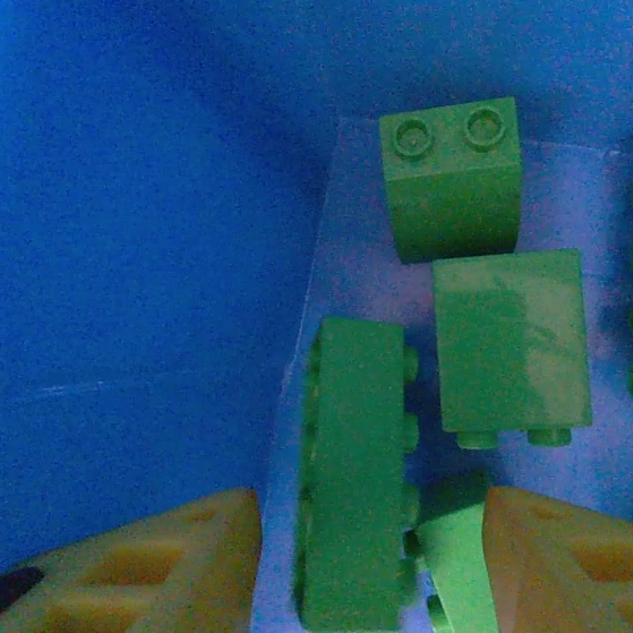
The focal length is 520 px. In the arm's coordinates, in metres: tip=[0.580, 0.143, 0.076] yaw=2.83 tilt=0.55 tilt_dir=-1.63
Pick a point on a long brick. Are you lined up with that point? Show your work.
Long brick: at (351, 449)
Spot straight below the gripper: (377, 500)
Gap right in the image ≈ -0.005 m
Gap up in the image ≈ 0.010 m
Image right, in the arm's axes = (cos(yaw), sin(yaw)) = (cos(2.83), sin(2.83)) = (-0.952, 0.307)
Image up, in the arm's axes = (-sin(yaw), cos(yaw)) = (-0.307, -0.952)
Move = gap right · image right + gap up · image up = -0.005 · (-0.952, 0.307) + 0.010 · (-0.307, -0.952) = (0.002, -0.011) m
New position = tip + move = (0.580, 0.143) + (0.002, -0.011) = (0.582, 0.132) m
Distance to move = √(0.002² + (-0.011)²) = 0.011 m
Lined up (within 0.02 m)? 0.011 < 0.02, so yes
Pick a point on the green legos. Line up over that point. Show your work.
Green legos: at (511, 339)
Spot straight below the gripper: (377, 500)
Gap right in the image ≈ 0.028 m
Gap up in the image ≈ 0.031 m
Image right, in the arm's axes = (cos(yaw), sin(yaw)) = (cos(2.83), sin(2.83)) = (-0.952, 0.307)
Image up, in the arm's axes = (-sin(yaw), cos(yaw)) = (-0.307, -0.952)
Move = gap right · image right + gap up · image up = 0.028 · (-0.952, 0.307) + 0.031 · (-0.307, -0.952) = (-0.036, -0.021) m
New position = tip + move = (0.580, 0.143) + (-0.036, -0.021) = (0.544, 0.122) m
Distance to move = √((-0.036)² + (-0.021)²) = 0.042 m
Already lined up (within 0.02 m)? 0.042 ≥ 0.02, so no
